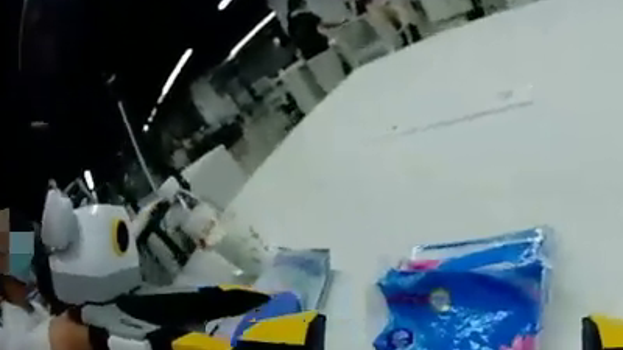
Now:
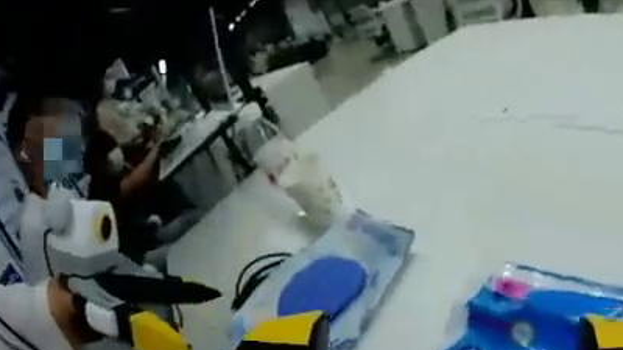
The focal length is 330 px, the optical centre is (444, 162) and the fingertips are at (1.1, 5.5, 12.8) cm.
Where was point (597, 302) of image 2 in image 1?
[502, 251]
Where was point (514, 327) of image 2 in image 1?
[431, 296]
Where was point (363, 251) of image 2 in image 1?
[290, 281]
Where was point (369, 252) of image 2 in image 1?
[296, 280]
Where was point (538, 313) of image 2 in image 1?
[444, 275]
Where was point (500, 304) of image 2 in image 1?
[408, 278]
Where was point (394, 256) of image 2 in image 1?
[317, 276]
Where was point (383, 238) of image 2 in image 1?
[305, 264]
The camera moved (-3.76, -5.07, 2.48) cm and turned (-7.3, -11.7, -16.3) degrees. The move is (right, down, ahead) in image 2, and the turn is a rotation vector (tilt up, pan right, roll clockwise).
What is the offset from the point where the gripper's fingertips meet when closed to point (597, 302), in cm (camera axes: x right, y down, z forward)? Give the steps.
Same point in image 1: (502, 251)
Lens distortion: too large to triangulate
Depth by eye ≈ 20.6 cm
Right of the camera ≈ 11.1 cm
Down from the camera ≈ 10.2 cm
Offset = (right, down, depth) - fingertips = (11.1, 10.2, 20.6) - (1.1, 5.5, 12.8) = (10.0, 4.7, 7.8) cm
Is that point where the fingertips would close? no
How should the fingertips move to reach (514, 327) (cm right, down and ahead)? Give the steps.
Same point in image 1: (431, 296)
Lens distortion: too large to triangulate
Depth by eye ≈ 21.7 cm
Right of the camera ≈ 5.2 cm
Down from the camera ≈ 12.1 cm
Offset = (right, down, depth) - fingertips = (5.2, 12.1, 21.7) - (1.1, 5.5, 12.8) = (4.1, 6.6, 8.9) cm
Is that point where the fingertips would close? no
